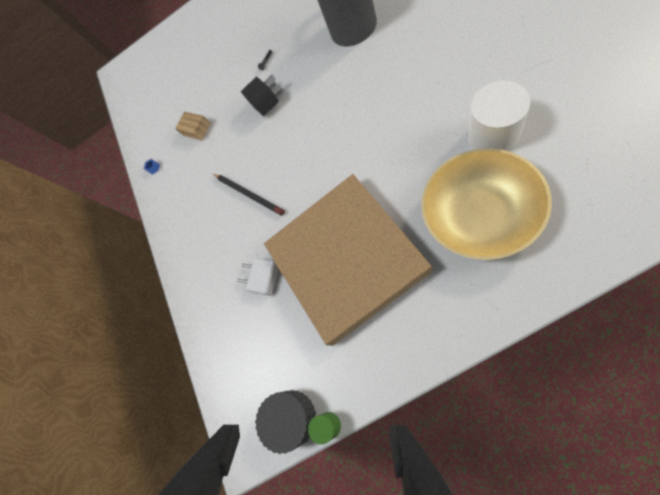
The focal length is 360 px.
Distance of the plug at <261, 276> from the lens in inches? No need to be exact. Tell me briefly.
The plug at <261, 276> sits about 16 in away.
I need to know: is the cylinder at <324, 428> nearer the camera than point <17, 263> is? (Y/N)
Y
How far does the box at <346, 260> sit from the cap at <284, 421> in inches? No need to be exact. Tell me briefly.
Just about 7 in.
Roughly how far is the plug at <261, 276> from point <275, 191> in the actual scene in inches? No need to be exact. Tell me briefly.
5 in or so.
